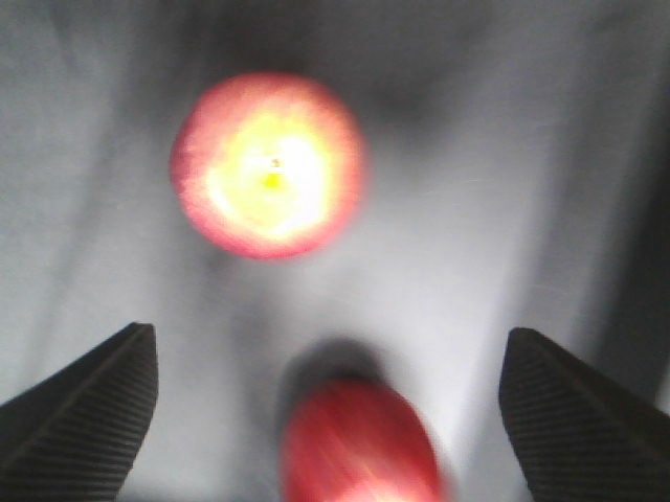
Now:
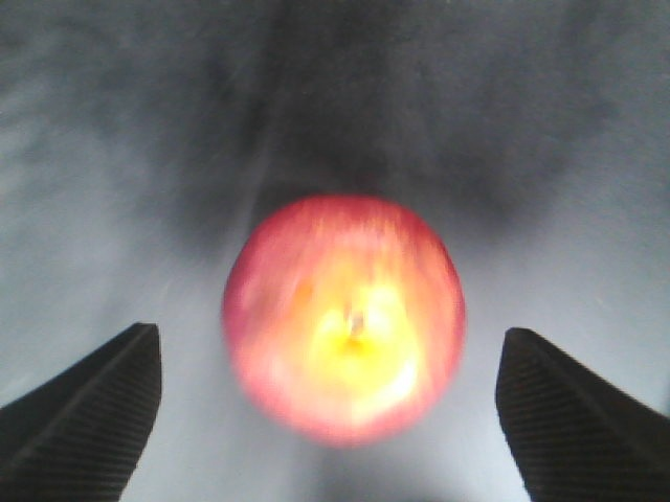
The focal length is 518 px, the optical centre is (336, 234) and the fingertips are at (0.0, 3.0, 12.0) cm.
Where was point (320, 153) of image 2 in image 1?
[252, 46]
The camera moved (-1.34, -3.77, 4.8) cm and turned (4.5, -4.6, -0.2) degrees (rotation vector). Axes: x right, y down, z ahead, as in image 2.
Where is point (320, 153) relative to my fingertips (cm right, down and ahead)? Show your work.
In image 1: (252, 46)
Lens distortion: small
Corrected for the turn = (252, 46) rotated by (-4.5, 4.6, 0.2) degrees = (296, 92)
Disparity in y = 92 - 153 = -61 px
Pixels from centre = 92 - 234 = -142 px
Depth = (focal length * move down - pixels from centre * move ahead) / disparity = (518 * (-3.77) - (-142) * 4.8) / (-61) = (-1952.86 - (-681.6)) / (-61) = -1271.26 / (-61) = 20.8 cm
Right of the camera = (x - centre x) * depth / focal length = (320 - 336) * 20.8 / 518 = -0.6 cm
Down from the camera = (y - centre y) * depth / focal length = (153 - 234) * 20.8 / 518 = -3.3 cm
From the fingertips = (right, down, depth) - fingertips = (-0.6, -3.3, 20.8) - (0.0, 3.0, 12.0) = (-0.6, -6.3, 8.8) cm
Would closing now pinch that exact spot? no
